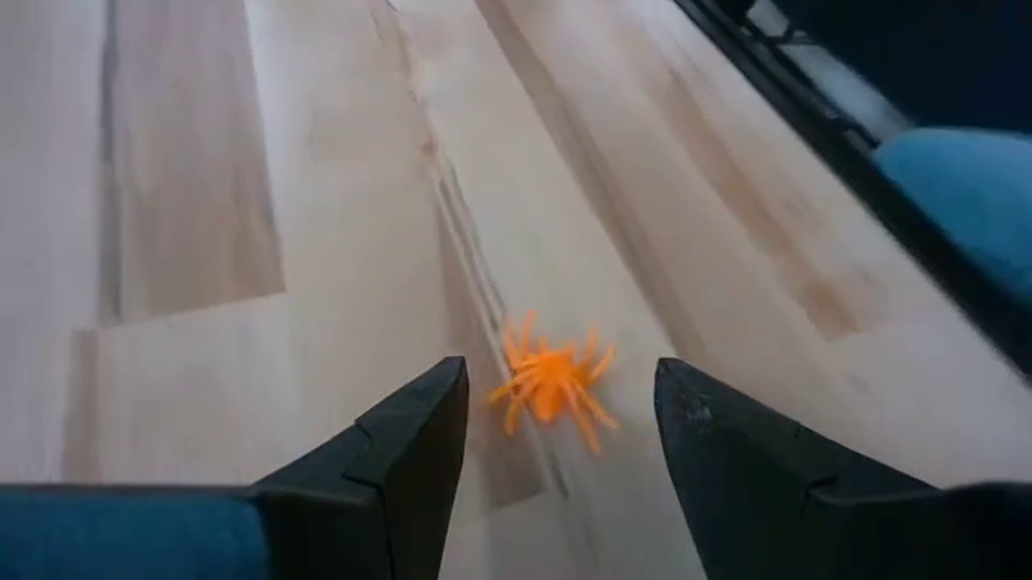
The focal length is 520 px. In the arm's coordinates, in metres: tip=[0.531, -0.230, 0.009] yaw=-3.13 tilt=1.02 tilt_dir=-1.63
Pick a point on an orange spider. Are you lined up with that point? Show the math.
Orange spider: pixel (553, 379)
Going straight down, the gripper lands at: (556, 413)
Offset right in the image: about -0.001 m
Offset up in the image: about 0.009 m
Image right, in the arm's axes = (cos(yaw), sin(yaw)) = (cos(-3.13), sin(-3.13)) = (-1.000, -0.012)
Image up, in the arm's axes = (-sin(yaw), cos(yaw)) = (0.012, -1.000)
Move = offset right * image right + offset up * image up = -0.001 * (-1.000, -0.012) + 0.009 * (0.012, -1.000) = (0.001, -0.009) m
Target = tip + move = (0.531, -0.230) + (0.001, -0.009) = (0.532, -0.239) m
Distance to move = sqrt(0.001^2 + (-0.009)^2) = 0.009 m
Lined up (within 0.02 m)? 0.009 < 0.02, so yes
